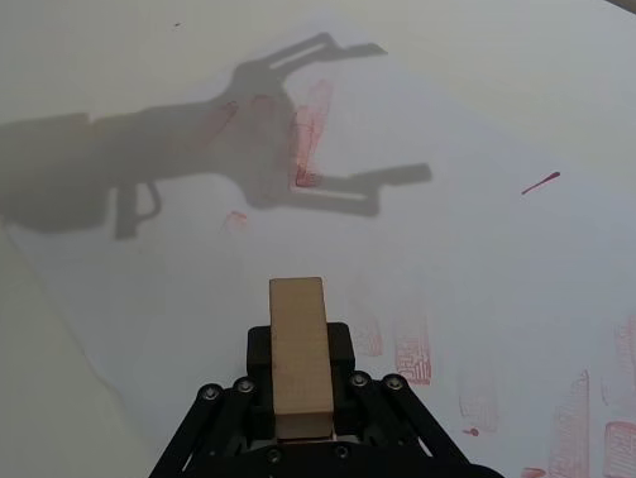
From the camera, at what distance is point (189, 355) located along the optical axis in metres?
0.201

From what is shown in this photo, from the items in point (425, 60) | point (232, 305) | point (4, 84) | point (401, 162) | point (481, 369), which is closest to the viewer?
point (481, 369)

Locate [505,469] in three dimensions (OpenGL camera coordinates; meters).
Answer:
(0.062, -0.076, -0.171)

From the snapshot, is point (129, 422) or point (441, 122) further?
point (441, 122)

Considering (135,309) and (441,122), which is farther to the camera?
(441,122)

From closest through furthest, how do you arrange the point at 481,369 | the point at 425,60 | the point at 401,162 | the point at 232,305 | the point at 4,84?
the point at 481,369 < the point at 232,305 < the point at 401,162 < the point at 425,60 < the point at 4,84

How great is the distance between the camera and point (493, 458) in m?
0.173

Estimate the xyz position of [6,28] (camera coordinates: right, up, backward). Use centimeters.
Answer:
(-22.2, 15.0, -33.3)

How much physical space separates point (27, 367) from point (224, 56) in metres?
0.193

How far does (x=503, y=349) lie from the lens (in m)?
0.190

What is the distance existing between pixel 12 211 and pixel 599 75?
30.6 centimetres

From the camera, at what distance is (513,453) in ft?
0.569

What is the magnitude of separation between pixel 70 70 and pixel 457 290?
265 mm

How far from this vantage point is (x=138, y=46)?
0.302 meters

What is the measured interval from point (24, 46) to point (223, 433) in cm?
31.6

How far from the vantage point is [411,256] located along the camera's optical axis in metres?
0.212

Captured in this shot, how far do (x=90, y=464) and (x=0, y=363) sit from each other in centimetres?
6.5

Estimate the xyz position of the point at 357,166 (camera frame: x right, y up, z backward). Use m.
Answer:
(0.018, 0.035, -0.237)

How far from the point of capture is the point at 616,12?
0.272 metres

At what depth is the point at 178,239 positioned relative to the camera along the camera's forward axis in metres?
0.230

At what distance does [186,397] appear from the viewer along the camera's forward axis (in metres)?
0.192

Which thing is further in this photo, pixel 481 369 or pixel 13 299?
pixel 13 299

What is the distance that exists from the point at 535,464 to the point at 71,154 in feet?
0.844
